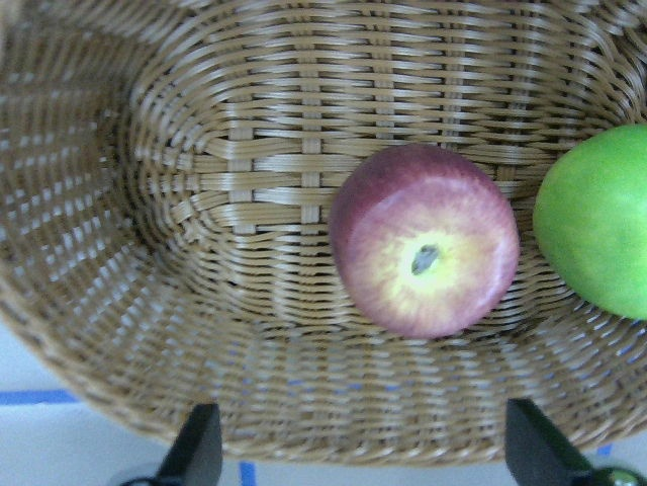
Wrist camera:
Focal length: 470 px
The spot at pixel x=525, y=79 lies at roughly 21.8 centimetres from the camera.
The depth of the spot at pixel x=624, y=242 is 17.7 centimetres.
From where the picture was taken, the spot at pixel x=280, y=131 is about 21.9 centimetres away.
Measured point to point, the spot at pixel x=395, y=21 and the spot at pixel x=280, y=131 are 6.9 centimetres apart.
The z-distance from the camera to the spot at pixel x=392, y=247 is 17.1 centimetres.
